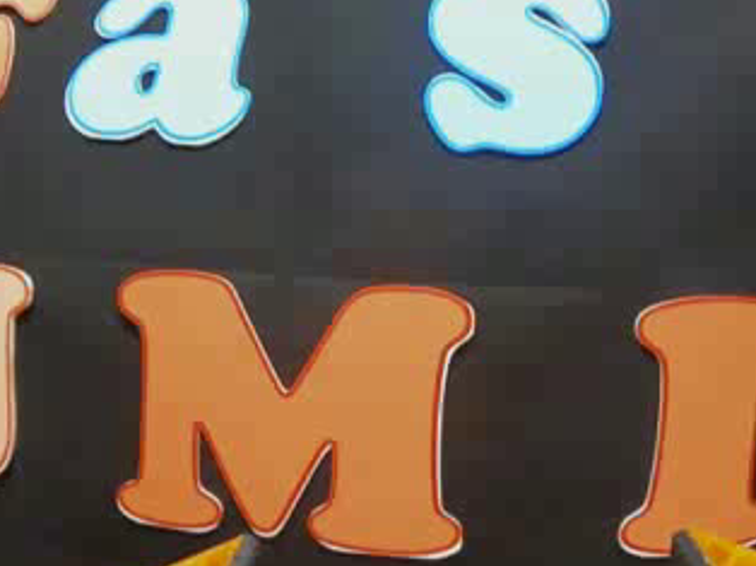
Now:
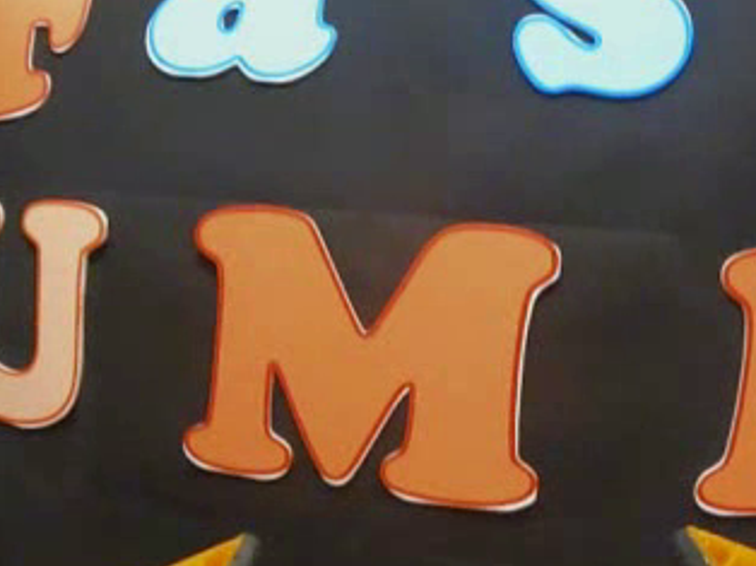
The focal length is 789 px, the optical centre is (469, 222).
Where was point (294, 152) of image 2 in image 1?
[212, 215]
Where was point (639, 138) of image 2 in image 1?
[550, 194]
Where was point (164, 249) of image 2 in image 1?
[88, 311]
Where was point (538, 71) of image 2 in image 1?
[449, 130]
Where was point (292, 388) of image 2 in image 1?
[218, 446]
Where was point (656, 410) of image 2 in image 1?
[575, 460]
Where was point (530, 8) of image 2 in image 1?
[441, 66]
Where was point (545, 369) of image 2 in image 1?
[464, 424]
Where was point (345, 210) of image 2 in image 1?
[263, 272]
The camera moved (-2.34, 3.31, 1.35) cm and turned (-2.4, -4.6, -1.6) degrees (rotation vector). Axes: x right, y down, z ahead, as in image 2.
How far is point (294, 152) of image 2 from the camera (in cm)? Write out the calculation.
Same point in image 1: (212, 215)
Lens distortion: too large to triangulate
Depth by eye ~ 80.5 cm
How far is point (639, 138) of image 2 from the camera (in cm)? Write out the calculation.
Same point in image 1: (550, 194)
Lens distortion: too large to triangulate
Depth by eye ~ 76.6 cm
